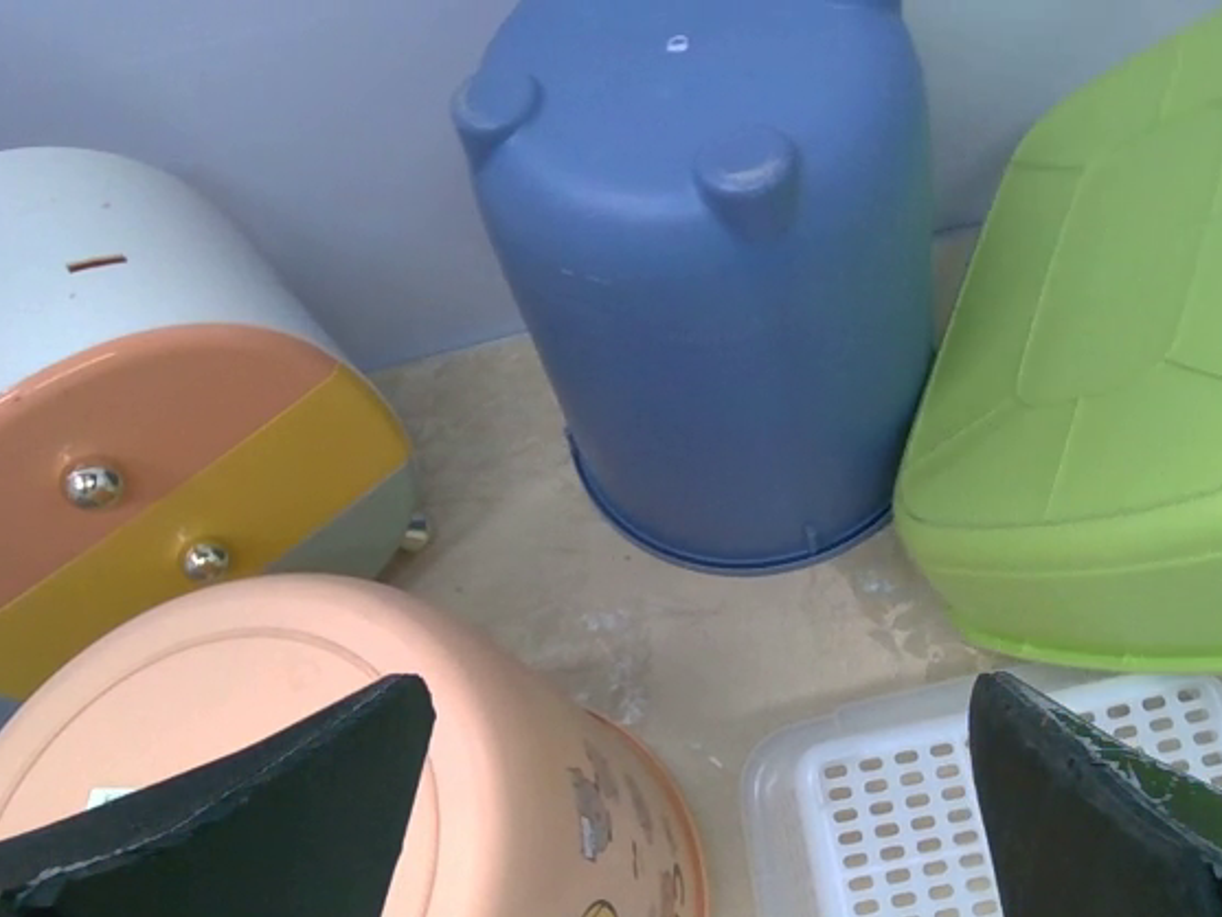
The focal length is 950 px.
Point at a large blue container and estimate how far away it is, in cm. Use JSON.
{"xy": [694, 130], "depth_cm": 36.0}
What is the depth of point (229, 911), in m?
0.09
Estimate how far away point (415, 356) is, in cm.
67.7
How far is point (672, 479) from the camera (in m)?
0.50
